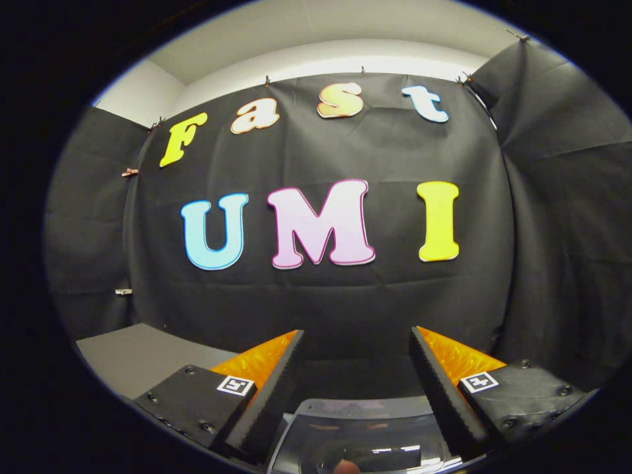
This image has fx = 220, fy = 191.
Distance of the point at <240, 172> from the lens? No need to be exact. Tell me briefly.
790 millimetres.
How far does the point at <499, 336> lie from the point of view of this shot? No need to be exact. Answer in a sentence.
It's about 527 millimetres away.
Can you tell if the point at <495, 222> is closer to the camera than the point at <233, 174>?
yes
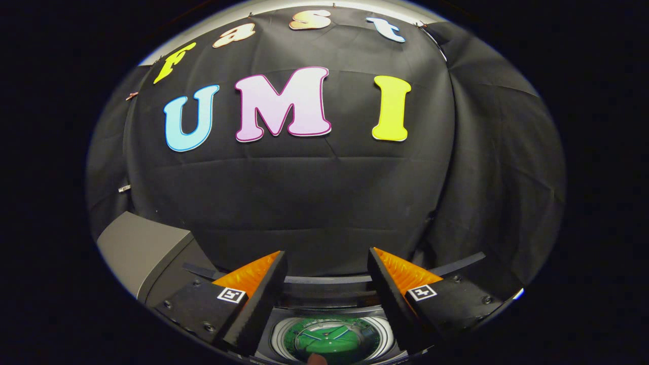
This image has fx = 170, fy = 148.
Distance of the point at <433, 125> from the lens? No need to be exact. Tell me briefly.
558 millimetres.
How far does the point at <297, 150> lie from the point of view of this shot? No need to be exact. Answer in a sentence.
It's about 557 millimetres away.
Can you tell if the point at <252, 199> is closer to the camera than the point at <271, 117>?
no
